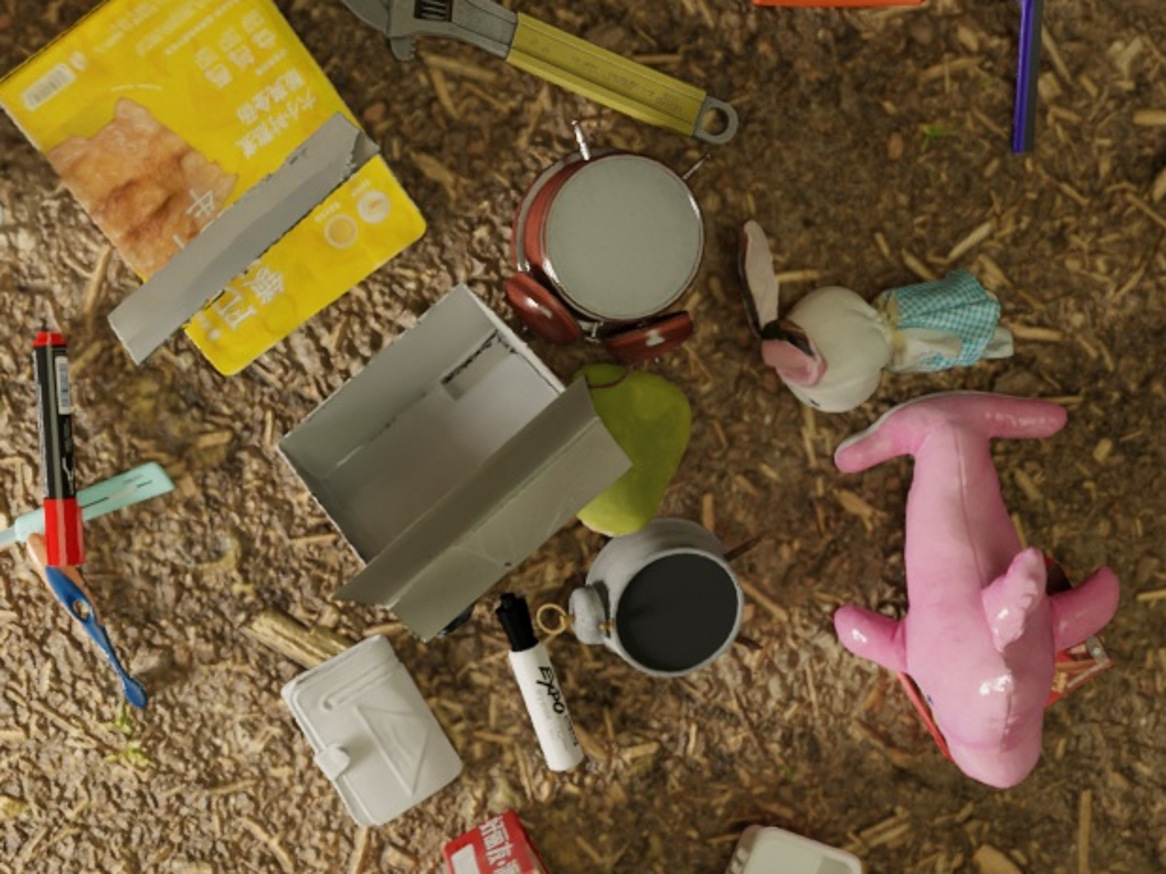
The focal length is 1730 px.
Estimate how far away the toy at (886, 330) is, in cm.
111.9
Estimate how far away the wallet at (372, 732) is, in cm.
114.9
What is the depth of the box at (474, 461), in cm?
94.9
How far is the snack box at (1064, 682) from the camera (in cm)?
119.9
